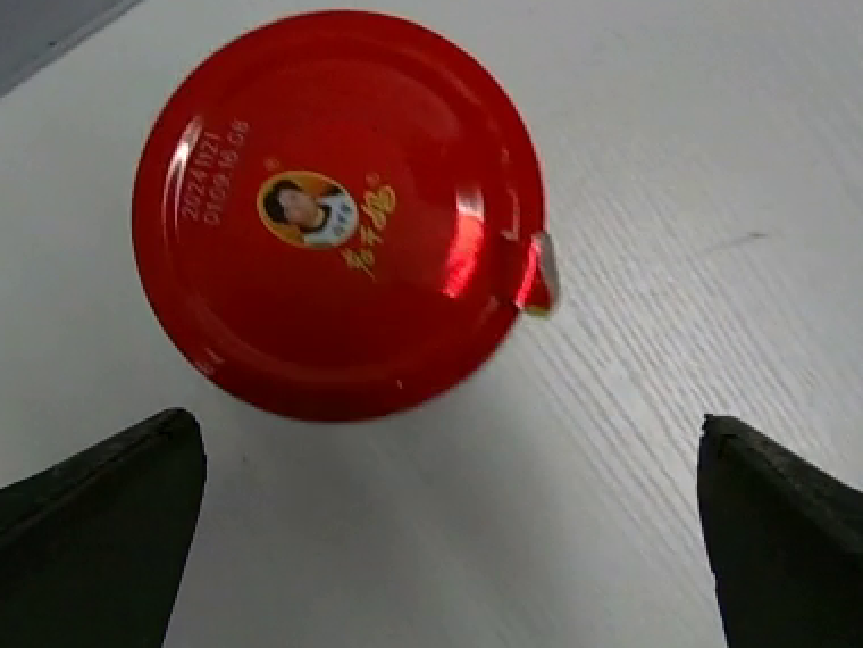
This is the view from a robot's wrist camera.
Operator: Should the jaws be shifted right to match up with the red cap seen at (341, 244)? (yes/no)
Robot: no
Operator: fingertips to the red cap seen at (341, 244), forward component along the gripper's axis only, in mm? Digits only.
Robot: 15
